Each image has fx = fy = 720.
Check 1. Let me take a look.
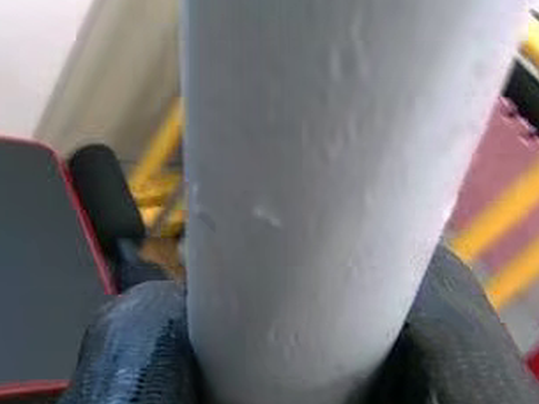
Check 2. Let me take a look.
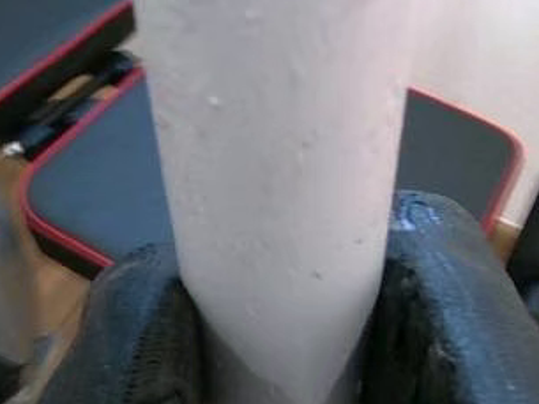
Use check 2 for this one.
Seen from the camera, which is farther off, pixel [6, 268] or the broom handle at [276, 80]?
Pixel [6, 268].

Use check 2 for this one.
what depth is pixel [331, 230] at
2.5 inches.

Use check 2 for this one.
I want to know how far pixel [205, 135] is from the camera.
2.4 inches.

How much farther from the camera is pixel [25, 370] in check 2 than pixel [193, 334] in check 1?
16.1 inches.

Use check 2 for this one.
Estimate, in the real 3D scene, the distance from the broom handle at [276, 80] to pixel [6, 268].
15.8 inches.

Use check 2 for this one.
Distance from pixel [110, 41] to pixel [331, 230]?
21.3 inches.

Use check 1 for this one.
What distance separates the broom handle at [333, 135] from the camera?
2.3 inches.

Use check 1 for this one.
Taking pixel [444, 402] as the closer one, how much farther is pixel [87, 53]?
37.5 inches.

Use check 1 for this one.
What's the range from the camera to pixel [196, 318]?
2.8 inches.

